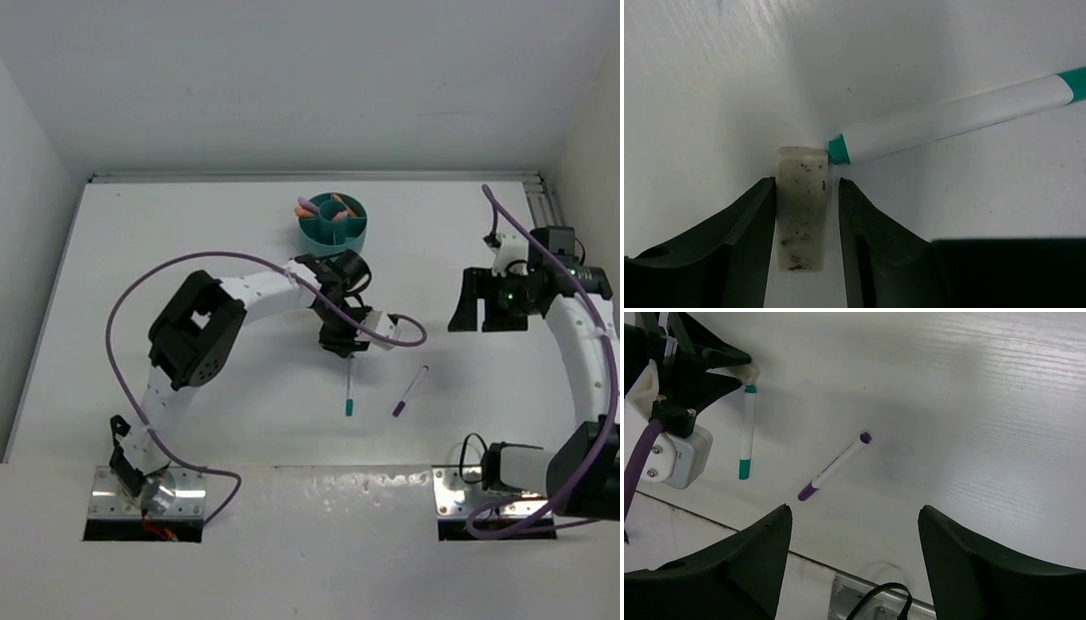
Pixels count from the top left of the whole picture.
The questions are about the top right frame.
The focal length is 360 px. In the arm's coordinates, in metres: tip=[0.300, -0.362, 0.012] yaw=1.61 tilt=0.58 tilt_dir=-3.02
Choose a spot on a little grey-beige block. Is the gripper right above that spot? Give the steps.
Little grey-beige block: at (802, 211)
Where the gripper would land: (805, 187)
Gap right in the picture: about 0.000 m
Gap up in the picture: about -0.006 m
Picture right, in the arm's axes = (cos(yaw), sin(yaw)) = (cos(1.61), sin(1.61)) = (-0.039, 0.999)
Picture up, in the arm's axes = (-sin(yaw), cos(yaw)) = (-0.999, -0.039)
Move = gap right * picture right + gap up * picture up = 0.000 * (-0.039, 0.999) + (-0.006) * (-0.999, -0.039) = (0.006, 0.000) m
Target = tip + move = (0.300, -0.362) + (0.006, 0.000) = (0.306, -0.362) m
Length of the move = sqrt(0.006^2 + 0.000^2) = 0.006 m
Lined up (within 0.02 m)? 0.006 < 0.02, so yes
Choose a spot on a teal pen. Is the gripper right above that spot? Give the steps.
Teal pen: at (954, 118)
Where the gripper would land: (805, 187)
Gap right in the picture: about 0.059 m
Gap up in the picture: about 0.030 m
Picture right, in the arm's axes = (cos(yaw), sin(yaw)) = (cos(1.61), sin(1.61)) = (-0.039, 0.999)
Picture up, in the arm's axes = (-sin(yaw), cos(yaw)) = (-0.999, -0.039)
Move = gap right * picture right + gap up * picture up = 0.059 * (-0.039, 0.999) + 0.030 * (-0.999, -0.039) = (-0.032, 0.058) m
Target = tip + move = (0.300, -0.362) + (-0.032, 0.058) = (0.268, -0.304) m
Length of the move = sqrt((-0.032)^2 + 0.058^2) = 0.066 m
Lined up (within 0.02 m)? 0.066 >= 0.02, so no
